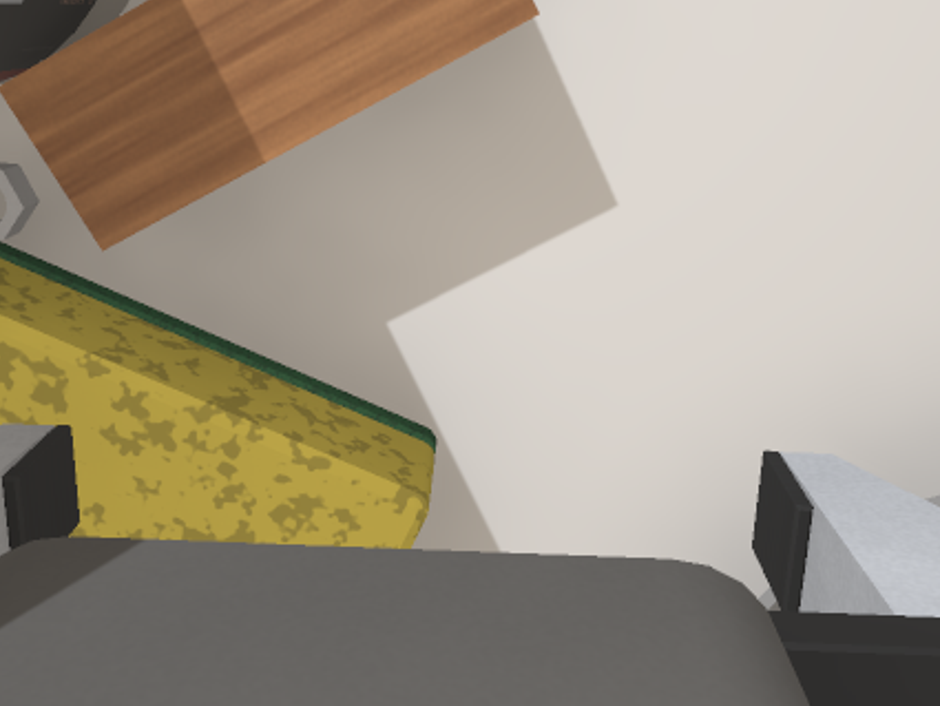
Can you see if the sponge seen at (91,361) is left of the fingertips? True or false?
True
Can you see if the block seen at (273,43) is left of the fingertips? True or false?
True
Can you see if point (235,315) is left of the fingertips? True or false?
True
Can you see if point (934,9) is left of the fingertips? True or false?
False
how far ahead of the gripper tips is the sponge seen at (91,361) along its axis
0.019 m
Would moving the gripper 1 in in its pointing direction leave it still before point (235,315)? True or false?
True
